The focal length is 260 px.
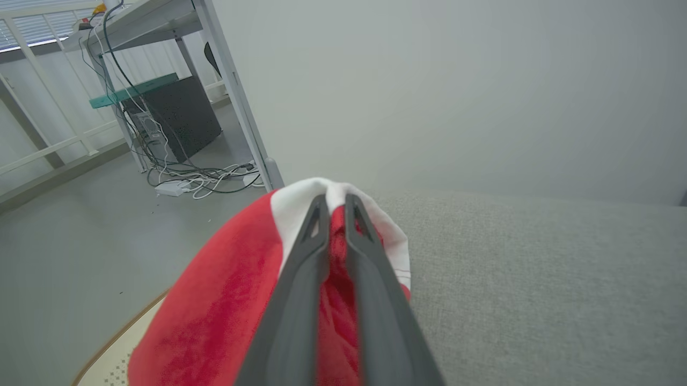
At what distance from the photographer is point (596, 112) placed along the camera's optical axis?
0.425m

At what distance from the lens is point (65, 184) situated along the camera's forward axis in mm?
1802

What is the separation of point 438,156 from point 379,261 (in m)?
0.563

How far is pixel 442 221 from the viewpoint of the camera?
0.932ft

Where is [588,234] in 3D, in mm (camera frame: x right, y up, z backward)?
(218, -43, -227)

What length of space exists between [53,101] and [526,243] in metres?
2.778

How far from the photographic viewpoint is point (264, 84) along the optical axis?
0.690m

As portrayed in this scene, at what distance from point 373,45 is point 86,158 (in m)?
2.458

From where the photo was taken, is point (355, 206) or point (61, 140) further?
point (61, 140)

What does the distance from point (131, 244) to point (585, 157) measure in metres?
1.426

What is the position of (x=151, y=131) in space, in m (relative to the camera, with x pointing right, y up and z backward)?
(-1.118, 0.319, -1.493)

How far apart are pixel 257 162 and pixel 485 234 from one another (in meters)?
0.839

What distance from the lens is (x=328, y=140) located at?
2.319ft

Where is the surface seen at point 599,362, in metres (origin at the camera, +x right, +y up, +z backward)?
(0.150, -0.103, -0.144)

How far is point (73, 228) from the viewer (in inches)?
48.10

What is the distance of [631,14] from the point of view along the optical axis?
343 millimetres

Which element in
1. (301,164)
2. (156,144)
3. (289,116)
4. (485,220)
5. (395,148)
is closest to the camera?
(485,220)

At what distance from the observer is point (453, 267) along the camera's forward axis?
0.739 feet

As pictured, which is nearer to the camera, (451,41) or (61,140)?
(451,41)

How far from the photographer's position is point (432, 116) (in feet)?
1.791

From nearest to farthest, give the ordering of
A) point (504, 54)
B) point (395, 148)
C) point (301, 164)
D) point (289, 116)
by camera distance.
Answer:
point (504, 54)
point (395, 148)
point (289, 116)
point (301, 164)

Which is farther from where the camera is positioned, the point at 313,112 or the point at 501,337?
the point at 313,112

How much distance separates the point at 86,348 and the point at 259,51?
35.70 inches
